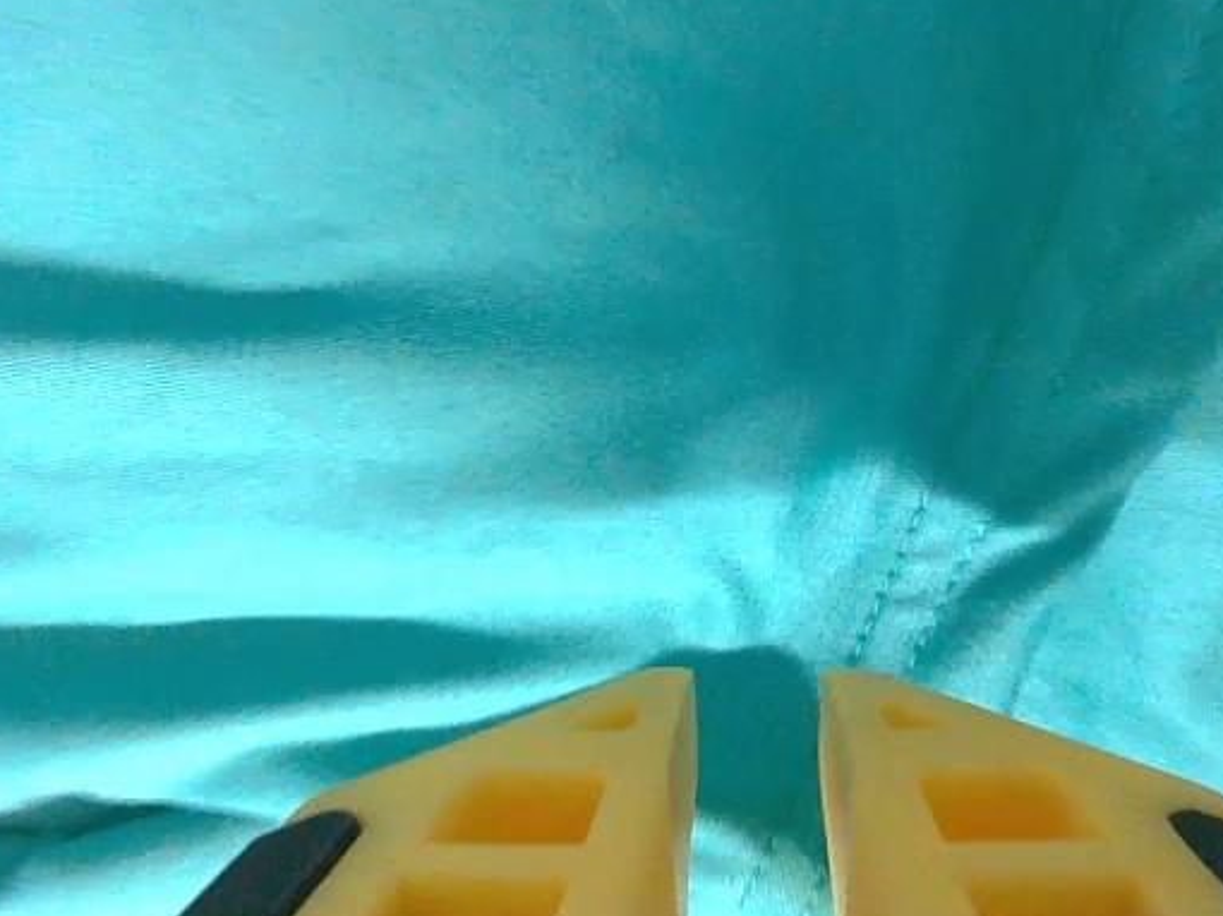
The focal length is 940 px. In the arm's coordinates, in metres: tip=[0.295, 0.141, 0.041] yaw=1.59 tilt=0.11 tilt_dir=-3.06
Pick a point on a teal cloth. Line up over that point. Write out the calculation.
Teal cloth: at (766, 236)
Spot straight below the gripper: (758, 559)
Offset right in the picture ≈ 0.001 m
Offset up in the picture ≈ 0.042 m
Picture right, in the arm's axes = (cos(yaw), sin(yaw)) = (cos(1.59), sin(1.59)) = (-0.019, 1.000)
Picture up, in the arm's axes = (-sin(yaw), cos(yaw)) = (-1.000, -0.019)
Move = offset right × picture right + offset up × picture up = 0.001 × (-0.019, 1.000) + 0.042 × (-1.000, -0.019) = (-0.042, 0.000) m
Target = tip + move = (0.295, 0.141) + (-0.042, 0.000) = (0.253, 0.141) m
Distance to move = √((-0.042)² + 0.000²) = 0.042 m
Lined up to begin with (within 0.02 m)? 0.042 ≥ 0.02, so no
